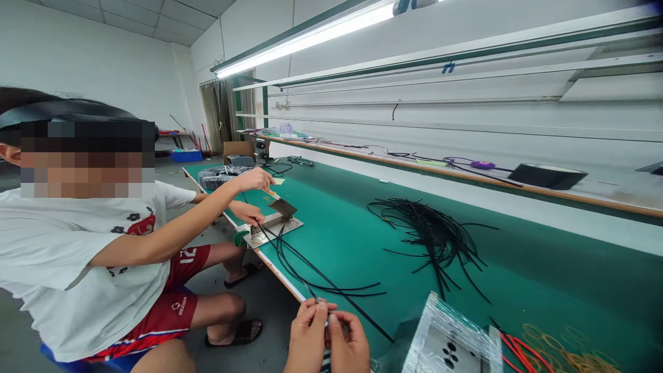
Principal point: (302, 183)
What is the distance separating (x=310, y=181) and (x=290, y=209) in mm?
622

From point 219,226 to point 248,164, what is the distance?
1.035 meters

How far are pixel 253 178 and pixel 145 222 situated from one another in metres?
0.459

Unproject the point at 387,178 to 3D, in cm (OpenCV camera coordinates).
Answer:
(77.8, -5.6, 147.7)

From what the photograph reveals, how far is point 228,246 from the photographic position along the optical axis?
90.7cm

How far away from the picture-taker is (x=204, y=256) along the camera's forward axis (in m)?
0.809

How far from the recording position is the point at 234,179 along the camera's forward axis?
443 mm

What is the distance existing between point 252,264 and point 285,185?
2.676 feet

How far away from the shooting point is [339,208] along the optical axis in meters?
0.892

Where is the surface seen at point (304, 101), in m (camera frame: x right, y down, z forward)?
(0.018, -1.163, 1.724)

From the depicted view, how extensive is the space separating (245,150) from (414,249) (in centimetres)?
148.3

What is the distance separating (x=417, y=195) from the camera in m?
1.173

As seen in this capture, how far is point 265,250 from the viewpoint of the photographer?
1.917 feet

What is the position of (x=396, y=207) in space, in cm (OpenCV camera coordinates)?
(55.4, 18.8, 95.4)

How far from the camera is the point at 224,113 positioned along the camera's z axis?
11.332 ft

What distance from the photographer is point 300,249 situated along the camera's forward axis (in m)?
0.587

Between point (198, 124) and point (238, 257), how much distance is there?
5.134 m

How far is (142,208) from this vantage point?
53.8 cm
